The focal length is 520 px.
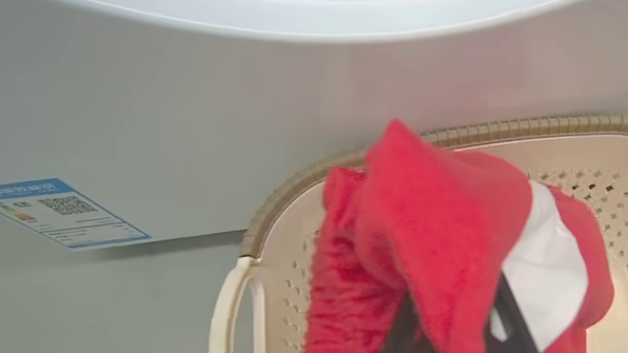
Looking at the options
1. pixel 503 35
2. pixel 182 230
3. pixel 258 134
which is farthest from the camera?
pixel 182 230

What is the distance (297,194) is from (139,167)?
0.094 meters

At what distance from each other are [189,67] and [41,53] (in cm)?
5.6

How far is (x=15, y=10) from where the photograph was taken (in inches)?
8.75

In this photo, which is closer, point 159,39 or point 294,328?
point 159,39

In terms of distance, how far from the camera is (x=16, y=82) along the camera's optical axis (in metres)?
0.261

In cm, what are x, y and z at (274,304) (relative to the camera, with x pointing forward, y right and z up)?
(30.5, -2.1, -7.3)

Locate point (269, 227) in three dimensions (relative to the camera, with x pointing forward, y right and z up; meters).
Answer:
(0.298, -0.023, -0.029)

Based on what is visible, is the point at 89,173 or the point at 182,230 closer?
the point at 89,173

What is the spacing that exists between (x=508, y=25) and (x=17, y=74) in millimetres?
214

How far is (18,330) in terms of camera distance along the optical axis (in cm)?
45.6

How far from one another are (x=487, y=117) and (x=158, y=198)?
219mm

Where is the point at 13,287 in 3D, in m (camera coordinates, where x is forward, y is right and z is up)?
(0.474, -0.233, -0.089)

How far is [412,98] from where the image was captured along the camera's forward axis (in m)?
0.272

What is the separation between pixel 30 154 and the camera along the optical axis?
316 millimetres

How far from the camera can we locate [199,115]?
287 millimetres

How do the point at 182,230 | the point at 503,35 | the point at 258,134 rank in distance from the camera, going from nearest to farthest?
the point at 503,35 → the point at 258,134 → the point at 182,230

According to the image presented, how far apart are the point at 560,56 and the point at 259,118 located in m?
0.160

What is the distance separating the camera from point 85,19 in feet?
0.745

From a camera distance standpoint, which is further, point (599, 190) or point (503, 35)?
point (599, 190)

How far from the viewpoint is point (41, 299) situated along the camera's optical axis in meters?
0.462

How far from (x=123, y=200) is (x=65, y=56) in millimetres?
143

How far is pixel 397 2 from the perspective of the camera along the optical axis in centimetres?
23.0
